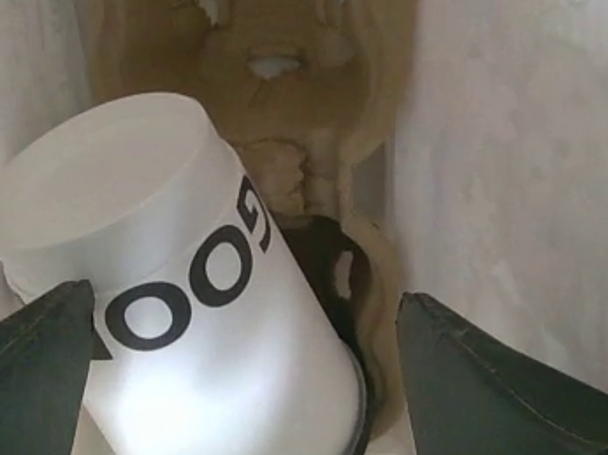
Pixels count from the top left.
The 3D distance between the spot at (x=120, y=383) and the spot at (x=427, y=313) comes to 7.9 cm.
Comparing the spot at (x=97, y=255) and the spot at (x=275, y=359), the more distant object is the spot at (x=275, y=359).
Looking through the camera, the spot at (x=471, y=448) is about 10.1 cm away.
